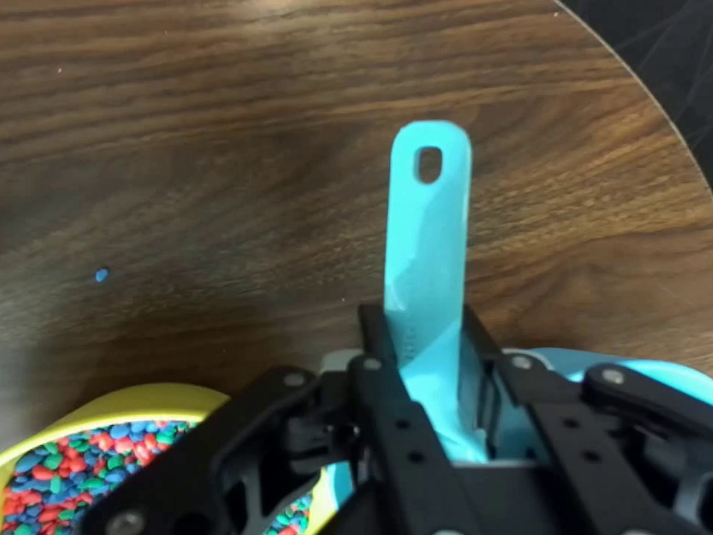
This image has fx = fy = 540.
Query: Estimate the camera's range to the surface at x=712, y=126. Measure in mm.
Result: 1573 mm
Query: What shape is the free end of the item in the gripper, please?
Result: Its free end is rounded.
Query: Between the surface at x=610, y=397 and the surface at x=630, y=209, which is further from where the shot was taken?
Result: The surface at x=630, y=209
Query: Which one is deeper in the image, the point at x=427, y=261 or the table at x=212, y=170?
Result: The table
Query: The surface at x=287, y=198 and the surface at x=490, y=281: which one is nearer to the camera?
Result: The surface at x=287, y=198
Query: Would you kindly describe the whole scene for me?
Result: A black gripper is holding a light blue handle with a hole near its end, above a brown wood-grain table. At the lower left is a yellow container filled with small red, blue and green pieces, and part of a light blue object shows at the lower right. A single small blue piece lies on the table.
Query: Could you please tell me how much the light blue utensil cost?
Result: I'm sorry, but the photo doesn't show what it cost, so I can't tell.
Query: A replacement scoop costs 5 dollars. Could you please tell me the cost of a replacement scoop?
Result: 5 dollars.
